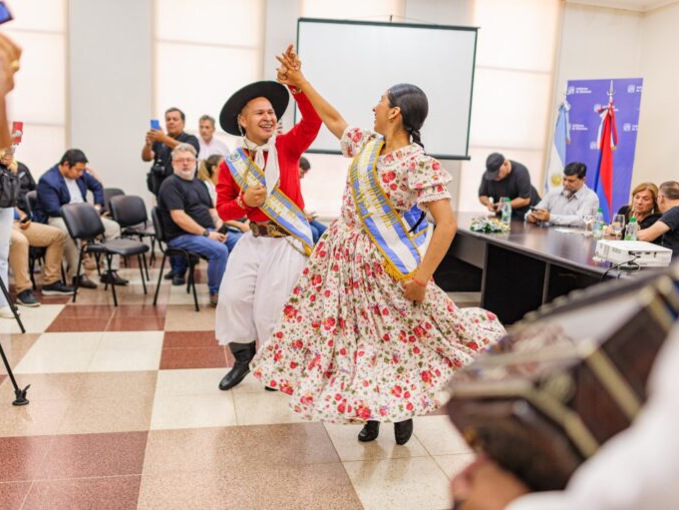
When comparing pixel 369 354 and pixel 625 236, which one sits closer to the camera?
pixel 369 354

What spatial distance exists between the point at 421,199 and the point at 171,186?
2.98 meters

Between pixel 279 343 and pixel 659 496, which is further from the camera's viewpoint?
pixel 279 343

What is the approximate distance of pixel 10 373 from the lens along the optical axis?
8.88 ft

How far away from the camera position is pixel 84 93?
6.76 m

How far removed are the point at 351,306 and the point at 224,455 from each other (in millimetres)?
782

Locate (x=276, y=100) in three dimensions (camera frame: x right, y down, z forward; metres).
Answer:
(-0.31, -0.76, 2.99)

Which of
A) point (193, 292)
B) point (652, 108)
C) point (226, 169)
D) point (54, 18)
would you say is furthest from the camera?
point (652, 108)

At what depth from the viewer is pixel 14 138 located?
3203 mm

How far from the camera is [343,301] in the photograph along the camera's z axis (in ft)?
7.75

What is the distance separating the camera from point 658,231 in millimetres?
4222

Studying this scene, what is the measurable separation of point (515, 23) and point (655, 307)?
799cm

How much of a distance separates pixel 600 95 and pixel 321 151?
3.35 metres

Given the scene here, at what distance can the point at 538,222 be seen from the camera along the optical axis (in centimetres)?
535

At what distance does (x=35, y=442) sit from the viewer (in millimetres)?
2463

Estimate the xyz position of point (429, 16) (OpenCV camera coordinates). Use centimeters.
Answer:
(109, -289, 740)

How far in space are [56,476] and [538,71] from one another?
7.47 meters

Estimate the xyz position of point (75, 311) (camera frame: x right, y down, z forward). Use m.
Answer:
(-1.96, 0.42, 4.48)

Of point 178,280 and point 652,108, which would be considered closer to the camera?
point 178,280

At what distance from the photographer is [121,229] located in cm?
583

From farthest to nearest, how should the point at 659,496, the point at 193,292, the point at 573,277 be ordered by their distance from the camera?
the point at 193,292
the point at 573,277
the point at 659,496

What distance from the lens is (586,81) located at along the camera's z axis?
24.0 ft

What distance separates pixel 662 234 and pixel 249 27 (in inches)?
197
